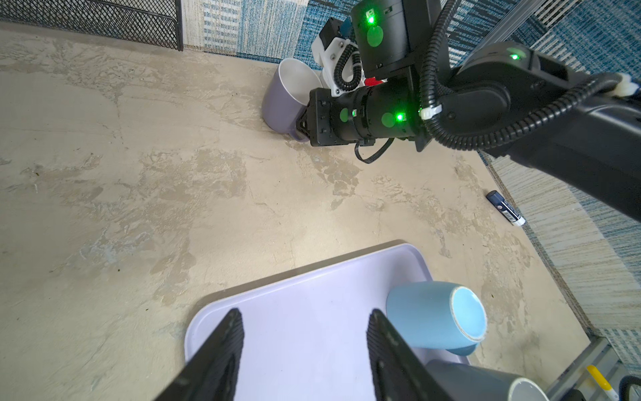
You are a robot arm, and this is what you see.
Side offset from my fingertips to the purple mug @ <294, 80>?
18 mm left

Find how much the purple mug @ <294, 80> is above or below the end effector axis, per the wrist camera.
77 mm up

Along the direction of approach, how far does the purple mug @ <294, 80> lie ahead of the tips?
388 mm

